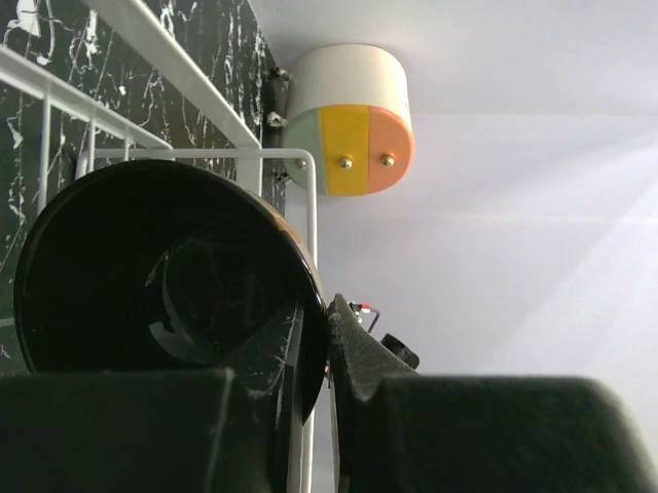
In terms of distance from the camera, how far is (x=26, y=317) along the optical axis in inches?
5.37

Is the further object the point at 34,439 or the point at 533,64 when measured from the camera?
the point at 533,64

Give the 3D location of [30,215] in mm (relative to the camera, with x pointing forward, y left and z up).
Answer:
(201, 147, 17)

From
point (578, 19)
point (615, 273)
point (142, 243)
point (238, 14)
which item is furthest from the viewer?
point (615, 273)

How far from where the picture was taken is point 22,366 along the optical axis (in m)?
0.197

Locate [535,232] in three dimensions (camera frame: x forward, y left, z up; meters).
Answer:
(0.867, -0.462, 0.036)

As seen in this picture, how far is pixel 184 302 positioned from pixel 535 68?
2.659 feet

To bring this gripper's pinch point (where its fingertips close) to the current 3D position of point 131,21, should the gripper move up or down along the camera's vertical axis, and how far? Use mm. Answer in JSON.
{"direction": "up", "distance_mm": 80}

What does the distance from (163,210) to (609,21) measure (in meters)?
0.771

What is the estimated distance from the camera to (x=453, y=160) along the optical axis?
0.903 metres

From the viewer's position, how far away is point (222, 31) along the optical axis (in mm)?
470

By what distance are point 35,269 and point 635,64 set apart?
3.092 feet

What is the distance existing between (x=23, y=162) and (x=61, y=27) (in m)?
0.084

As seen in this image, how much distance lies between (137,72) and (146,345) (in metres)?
0.219

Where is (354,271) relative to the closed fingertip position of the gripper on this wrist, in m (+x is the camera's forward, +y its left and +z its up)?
(0.756, -0.075, -0.031)

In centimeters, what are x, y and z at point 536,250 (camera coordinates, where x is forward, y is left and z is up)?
(86.3, -46.2, -0.2)

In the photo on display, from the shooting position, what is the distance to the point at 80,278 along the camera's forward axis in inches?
6.06

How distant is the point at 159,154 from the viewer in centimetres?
23.2

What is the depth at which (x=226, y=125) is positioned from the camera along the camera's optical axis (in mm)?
191

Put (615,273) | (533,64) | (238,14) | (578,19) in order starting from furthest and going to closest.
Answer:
1. (615,273)
2. (533,64)
3. (578,19)
4. (238,14)

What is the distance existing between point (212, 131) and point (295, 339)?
0.396 meters

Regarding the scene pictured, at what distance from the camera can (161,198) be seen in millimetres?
148

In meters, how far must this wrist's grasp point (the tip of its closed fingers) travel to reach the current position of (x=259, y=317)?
0.039

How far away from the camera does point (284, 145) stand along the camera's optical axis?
702 millimetres

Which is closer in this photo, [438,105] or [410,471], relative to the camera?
[410,471]

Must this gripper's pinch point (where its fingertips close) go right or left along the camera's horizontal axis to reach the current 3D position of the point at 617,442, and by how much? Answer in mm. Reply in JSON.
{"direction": "right", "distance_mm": 25}

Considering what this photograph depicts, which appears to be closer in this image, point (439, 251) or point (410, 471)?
point (410, 471)
